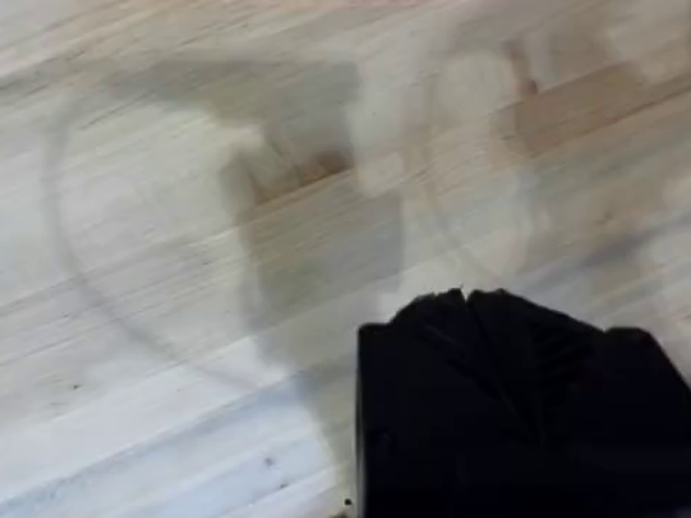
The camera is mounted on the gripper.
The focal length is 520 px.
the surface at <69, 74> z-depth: 14 inches
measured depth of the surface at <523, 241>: 17 inches
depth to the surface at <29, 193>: 14 inches
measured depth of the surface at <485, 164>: 16 inches
